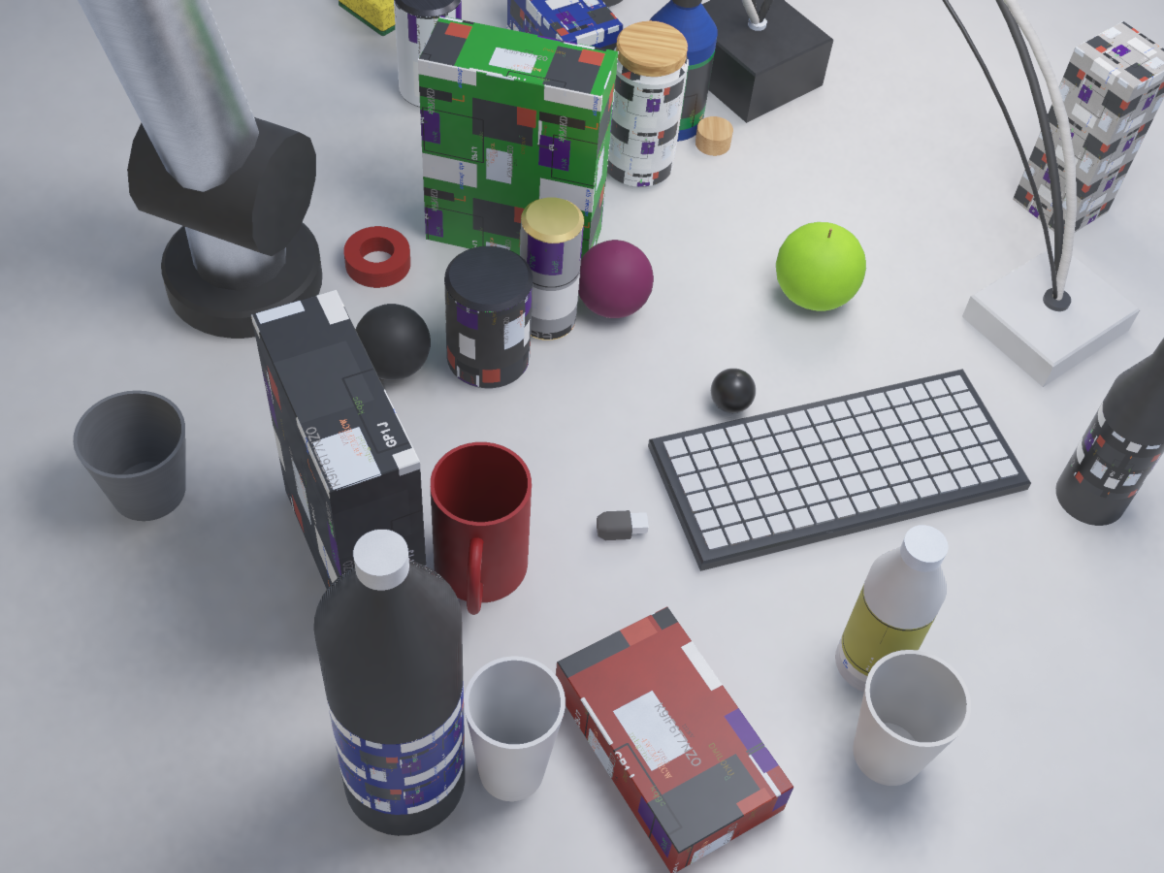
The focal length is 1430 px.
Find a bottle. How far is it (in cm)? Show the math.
Position in the image: (394, 687)
Endpoints: (324, 684), (463, 681)
Apparent span = sqrt((463 - 324)^2 + (684 - 681)^2) = 139 px
True span ≈ 8.5 cm
Distance from the camera = focal length * true span / apparent span = 1430 * 8.5 / 139 = 87.4 cm
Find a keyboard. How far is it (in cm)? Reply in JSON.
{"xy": [834, 468], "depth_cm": 121.0}
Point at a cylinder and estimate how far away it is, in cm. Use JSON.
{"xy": [714, 136], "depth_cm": 143.9}
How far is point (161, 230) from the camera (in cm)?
134.8
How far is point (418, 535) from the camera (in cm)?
100.6
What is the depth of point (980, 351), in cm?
131.6
